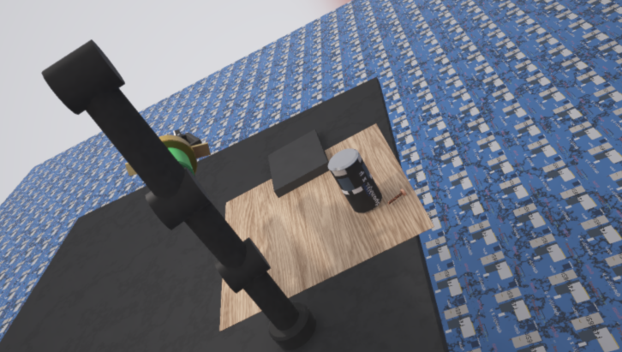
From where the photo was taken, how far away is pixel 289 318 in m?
0.805

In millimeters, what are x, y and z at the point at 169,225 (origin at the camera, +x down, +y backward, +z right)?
(64, -652, -184)

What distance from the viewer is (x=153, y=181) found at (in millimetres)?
628

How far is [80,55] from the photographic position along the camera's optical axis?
0.545 m

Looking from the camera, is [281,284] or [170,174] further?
[281,284]

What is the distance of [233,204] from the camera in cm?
130.5

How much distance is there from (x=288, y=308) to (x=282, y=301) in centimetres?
1.9

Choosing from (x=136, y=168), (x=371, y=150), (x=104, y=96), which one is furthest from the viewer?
(x=371, y=150)

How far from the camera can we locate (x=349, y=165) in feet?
3.088

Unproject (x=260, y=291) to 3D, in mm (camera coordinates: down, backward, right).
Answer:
(177, -766, -76)

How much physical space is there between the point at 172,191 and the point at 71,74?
18.1 cm

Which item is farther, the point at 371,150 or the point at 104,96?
the point at 371,150

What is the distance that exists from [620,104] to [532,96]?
1.363ft

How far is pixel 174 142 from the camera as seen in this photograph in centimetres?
78.9

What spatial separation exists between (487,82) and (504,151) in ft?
2.145

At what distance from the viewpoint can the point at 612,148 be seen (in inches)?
75.93

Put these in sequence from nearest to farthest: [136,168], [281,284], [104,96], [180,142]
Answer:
[104,96] → [136,168] → [180,142] → [281,284]

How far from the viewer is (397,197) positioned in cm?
98.2

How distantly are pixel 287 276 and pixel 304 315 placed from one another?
16.2cm

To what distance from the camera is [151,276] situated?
1228mm

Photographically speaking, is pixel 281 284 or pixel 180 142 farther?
pixel 281 284

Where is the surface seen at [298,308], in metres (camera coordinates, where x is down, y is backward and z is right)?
(0.222, -0.837, -0.021)

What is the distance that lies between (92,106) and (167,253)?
2.530 feet
